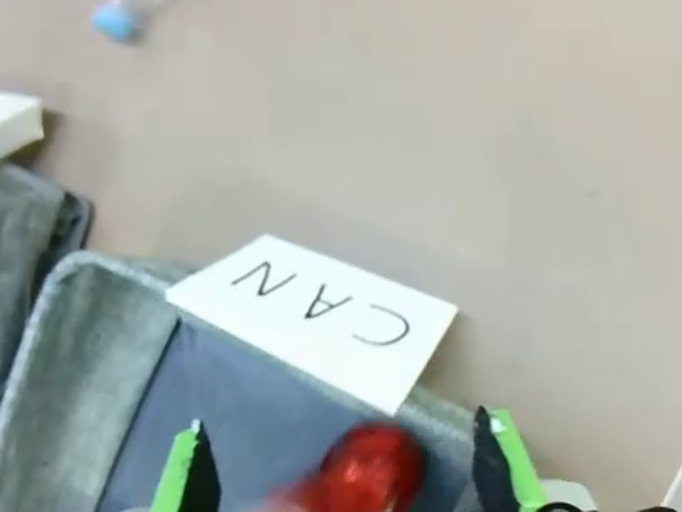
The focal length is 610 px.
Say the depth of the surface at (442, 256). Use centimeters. 36.6 centimeters or so.
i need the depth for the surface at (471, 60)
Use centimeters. Approximately 38.8 centimeters.
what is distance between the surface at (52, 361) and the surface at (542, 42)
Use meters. Straight line: 0.377 meters.
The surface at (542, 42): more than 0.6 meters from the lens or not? no
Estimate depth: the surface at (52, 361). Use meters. 0.334 meters or so.
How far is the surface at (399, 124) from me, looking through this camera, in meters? That's 0.388 meters.
